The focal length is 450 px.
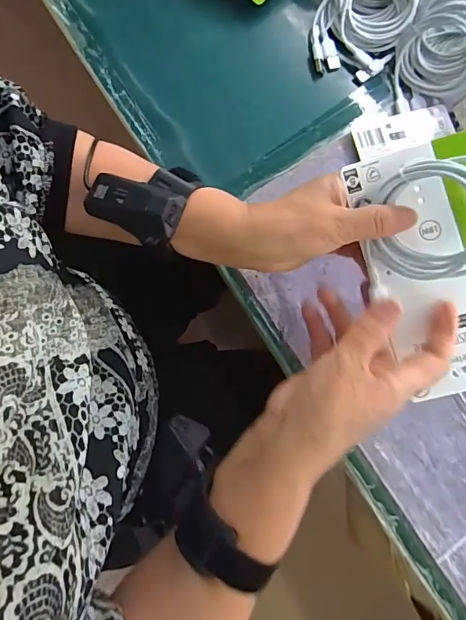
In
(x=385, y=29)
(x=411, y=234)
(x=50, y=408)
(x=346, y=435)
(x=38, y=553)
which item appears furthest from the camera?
(x=385, y=29)

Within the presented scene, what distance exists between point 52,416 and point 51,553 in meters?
0.065

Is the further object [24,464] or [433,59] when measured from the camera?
[433,59]

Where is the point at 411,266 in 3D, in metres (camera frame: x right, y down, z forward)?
(0.123, -0.035, 0.328)

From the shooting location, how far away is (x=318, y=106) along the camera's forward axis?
0.454m

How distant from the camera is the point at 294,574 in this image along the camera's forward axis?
2.119m

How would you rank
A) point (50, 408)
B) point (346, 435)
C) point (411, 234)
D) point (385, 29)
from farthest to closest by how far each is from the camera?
point (385, 29) → point (411, 234) → point (346, 435) → point (50, 408)

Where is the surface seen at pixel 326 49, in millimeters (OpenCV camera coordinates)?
(103, -286, 453)

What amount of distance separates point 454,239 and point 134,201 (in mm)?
229

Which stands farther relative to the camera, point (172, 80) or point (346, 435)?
point (172, 80)

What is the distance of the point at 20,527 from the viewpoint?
8.78 inches

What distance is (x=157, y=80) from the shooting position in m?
0.445

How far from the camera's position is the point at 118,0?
0.447 m

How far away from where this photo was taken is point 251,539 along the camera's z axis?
1.018ft

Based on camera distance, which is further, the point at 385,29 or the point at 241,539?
the point at 385,29

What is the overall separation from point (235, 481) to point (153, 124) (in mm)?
332

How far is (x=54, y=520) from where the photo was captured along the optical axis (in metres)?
0.233

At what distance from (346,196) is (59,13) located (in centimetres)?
38.4

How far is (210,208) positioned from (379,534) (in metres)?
0.941

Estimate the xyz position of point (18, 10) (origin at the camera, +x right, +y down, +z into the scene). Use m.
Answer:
(-0.758, -1.053, 1.361)

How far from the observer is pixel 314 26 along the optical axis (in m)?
0.449

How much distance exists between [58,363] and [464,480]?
1.160 feet

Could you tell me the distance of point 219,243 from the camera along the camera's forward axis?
1.112 ft
